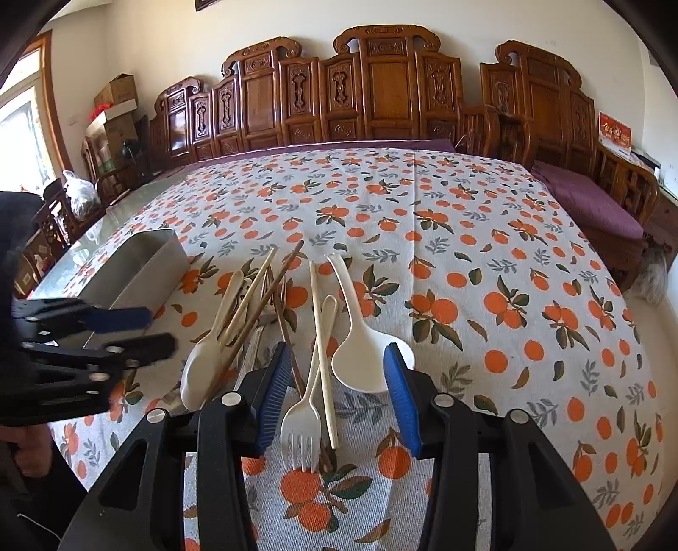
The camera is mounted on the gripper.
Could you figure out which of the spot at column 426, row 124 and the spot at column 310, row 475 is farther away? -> the spot at column 426, row 124
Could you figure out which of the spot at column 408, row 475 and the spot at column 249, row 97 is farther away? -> the spot at column 249, row 97
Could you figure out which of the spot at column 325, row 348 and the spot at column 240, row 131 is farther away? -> the spot at column 240, row 131
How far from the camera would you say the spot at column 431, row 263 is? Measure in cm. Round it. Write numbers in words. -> twenty-six centimetres
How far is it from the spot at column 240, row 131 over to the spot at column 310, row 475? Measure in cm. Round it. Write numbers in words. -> one hundred sixty-two centimetres
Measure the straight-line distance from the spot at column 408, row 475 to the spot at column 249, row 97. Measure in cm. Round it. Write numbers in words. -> one hundred sixty-five centimetres
